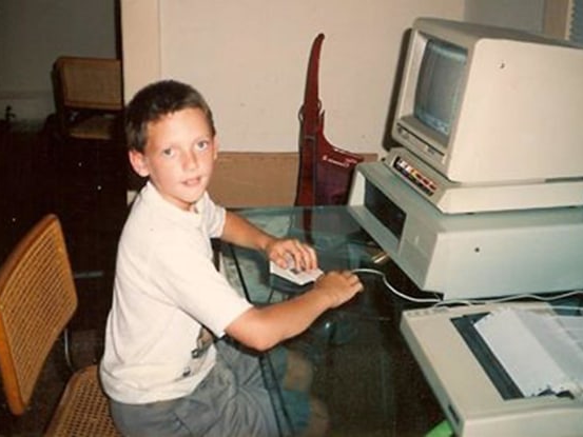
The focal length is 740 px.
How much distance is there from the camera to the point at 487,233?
4.98 feet

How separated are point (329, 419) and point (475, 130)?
65 centimetres

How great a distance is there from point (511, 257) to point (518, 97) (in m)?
0.32

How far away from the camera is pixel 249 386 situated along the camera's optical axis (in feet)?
5.04

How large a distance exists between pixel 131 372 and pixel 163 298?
16 cm

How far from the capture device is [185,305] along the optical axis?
51.6 inches

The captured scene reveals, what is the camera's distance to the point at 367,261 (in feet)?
5.92

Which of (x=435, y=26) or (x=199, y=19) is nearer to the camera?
(x=435, y=26)

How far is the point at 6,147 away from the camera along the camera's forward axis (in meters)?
4.91

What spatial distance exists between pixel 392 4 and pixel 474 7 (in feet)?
0.97

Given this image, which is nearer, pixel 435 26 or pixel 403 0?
pixel 435 26

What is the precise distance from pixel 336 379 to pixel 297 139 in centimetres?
161

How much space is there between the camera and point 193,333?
4.66ft

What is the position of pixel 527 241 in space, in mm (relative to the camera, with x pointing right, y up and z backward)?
(479, -47, -1532)

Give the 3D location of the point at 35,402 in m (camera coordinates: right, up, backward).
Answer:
(-0.86, -0.62, -2.46)

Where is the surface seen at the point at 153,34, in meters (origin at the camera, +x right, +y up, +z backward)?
(-0.49, 0.65, -2.62)

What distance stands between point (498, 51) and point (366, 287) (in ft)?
1.91

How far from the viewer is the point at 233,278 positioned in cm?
175

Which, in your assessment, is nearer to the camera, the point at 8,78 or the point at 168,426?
the point at 168,426

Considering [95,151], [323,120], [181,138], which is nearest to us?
[181,138]

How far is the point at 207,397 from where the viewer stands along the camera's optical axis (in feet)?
4.73

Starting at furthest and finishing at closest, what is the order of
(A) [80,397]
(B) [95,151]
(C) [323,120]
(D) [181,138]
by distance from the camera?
(B) [95,151], (C) [323,120], (A) [80,397], (D) [181,138]

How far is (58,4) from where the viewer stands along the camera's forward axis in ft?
17.2
